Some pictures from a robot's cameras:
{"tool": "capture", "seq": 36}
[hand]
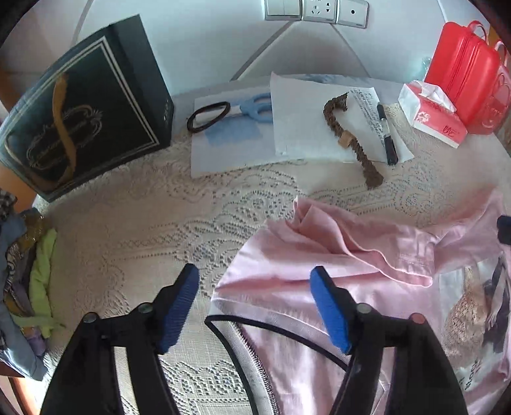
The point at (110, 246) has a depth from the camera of 18.2 centimeters.
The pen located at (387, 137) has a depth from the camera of 21.5 centimeters.
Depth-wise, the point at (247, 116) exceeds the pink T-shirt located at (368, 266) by 10.6 centimeters.
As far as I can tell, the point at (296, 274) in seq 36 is 14.5 centimeters from the camera.
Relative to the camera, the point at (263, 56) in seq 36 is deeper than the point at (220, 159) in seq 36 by 15.7 centimeters.
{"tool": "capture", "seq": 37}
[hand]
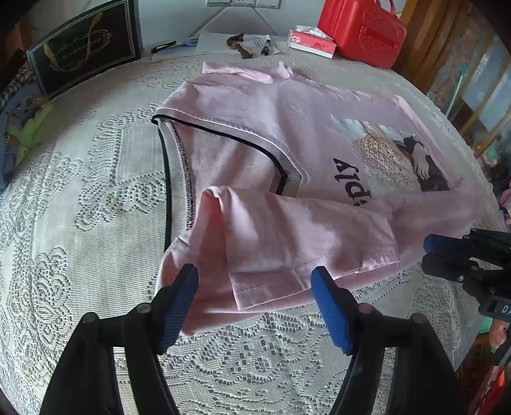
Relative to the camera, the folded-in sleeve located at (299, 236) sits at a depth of 13.1 centimeters.
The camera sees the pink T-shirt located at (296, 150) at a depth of 19.7 centimeters.
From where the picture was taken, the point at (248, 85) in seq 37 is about 26.1 centimeters away.
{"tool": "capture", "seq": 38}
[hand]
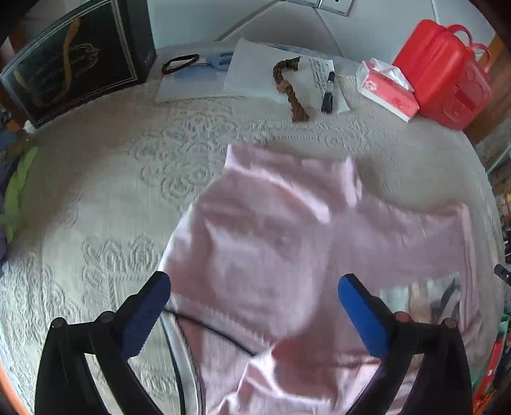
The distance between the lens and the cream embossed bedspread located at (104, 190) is 17.9 centimeters.
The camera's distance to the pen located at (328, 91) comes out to 26.5 centimeters.
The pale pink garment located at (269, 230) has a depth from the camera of 18.8 centimeters.
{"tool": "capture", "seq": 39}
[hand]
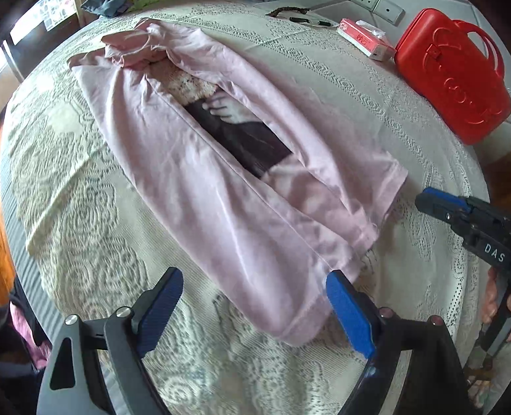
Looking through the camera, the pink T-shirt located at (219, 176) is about 16.6 centimeters away.
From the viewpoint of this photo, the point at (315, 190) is 17.6 centimeters away.
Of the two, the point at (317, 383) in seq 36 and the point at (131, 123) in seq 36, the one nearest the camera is the point at (317, 383) in seq 36.
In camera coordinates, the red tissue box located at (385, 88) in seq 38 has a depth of 24.9 centimeters.
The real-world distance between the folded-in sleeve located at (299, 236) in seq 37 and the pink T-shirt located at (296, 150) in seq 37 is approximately 10.2 centimeters.
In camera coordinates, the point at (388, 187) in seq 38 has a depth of 22.5 centimeters.
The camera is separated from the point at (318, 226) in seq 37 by 13.2 centimeters.
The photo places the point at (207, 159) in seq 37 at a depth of 18.2 centimeters.
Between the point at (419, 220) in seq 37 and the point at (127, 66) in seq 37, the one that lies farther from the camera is the point at (127, 66) in seq 37.
